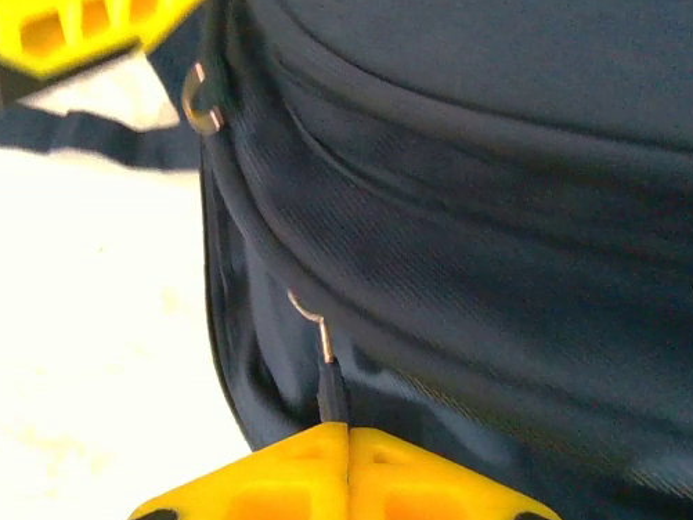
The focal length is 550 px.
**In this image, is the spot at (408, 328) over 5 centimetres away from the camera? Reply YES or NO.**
YES

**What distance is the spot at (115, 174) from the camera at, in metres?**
0.255 metres

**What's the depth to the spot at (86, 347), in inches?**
9.3 inches

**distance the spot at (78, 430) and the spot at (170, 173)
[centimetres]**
11.8 centimetres

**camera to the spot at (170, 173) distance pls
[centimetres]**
25.1 centimetres

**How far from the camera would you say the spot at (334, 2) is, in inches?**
3.7 inches

